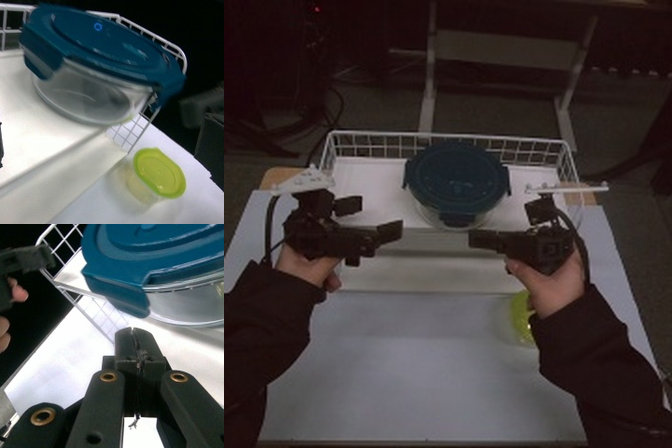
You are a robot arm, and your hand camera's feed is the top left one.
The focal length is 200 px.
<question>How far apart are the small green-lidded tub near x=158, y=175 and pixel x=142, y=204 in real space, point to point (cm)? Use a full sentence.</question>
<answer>The Euclidean distance from the small green-lidded tub near x=158, y=175 to pixel x=142, y=204 measures 6.5 cm.</answer>
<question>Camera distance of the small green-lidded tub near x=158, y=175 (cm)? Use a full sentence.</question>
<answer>The camera is separated from the small green-lidded tub near x=158, y=175 by 38.1 cm.</answer>
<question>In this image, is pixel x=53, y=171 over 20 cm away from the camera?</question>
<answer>Yep</answer>
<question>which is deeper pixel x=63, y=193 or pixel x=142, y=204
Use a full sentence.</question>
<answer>When pixel x=63, y=193 and pixel x=142, y=204 are compared by camera distance, the farther is pixel x=142, y=204.</answer>
